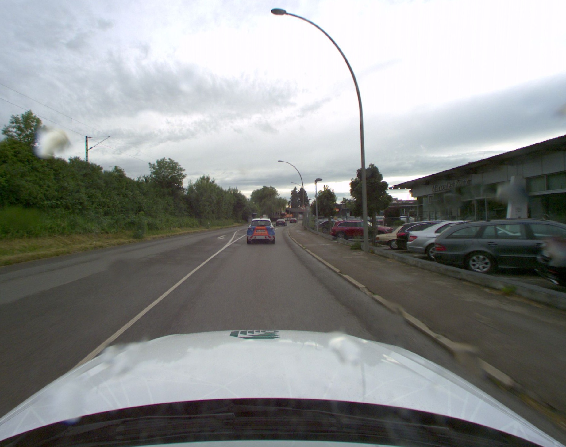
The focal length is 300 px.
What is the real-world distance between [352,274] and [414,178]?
88.8 feet

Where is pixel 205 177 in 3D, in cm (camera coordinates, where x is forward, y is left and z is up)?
(5721, 1554, 906)

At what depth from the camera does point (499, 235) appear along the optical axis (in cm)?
990

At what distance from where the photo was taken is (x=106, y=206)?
2037 cm

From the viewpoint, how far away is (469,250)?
892 centimetres

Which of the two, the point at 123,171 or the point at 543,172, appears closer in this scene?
the point at 543,172

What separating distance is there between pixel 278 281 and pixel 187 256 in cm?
543

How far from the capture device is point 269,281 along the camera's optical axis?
280 inches

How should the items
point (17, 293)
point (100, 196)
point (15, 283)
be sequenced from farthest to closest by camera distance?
point (100, 196) → point (15, 283) → point (17, 293)

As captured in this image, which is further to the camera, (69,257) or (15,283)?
(69,257)

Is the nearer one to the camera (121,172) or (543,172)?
(543,172)

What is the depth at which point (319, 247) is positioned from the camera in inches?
580

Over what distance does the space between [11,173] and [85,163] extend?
8.41 m

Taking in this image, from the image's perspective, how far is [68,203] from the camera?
16.3 meters

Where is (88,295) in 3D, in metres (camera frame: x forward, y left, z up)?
(5.39, 3.79, -1.38)

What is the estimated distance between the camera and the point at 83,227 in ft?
53.0

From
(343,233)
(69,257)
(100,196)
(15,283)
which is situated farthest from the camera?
(343,233)

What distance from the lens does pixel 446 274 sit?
747 cm

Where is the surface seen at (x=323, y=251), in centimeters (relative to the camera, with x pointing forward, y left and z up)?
(1300, -163, -116)

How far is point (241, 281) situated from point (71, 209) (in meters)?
15.2

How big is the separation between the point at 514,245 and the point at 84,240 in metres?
18.2

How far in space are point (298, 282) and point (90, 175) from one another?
20804mm

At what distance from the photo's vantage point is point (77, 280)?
672 centimetres
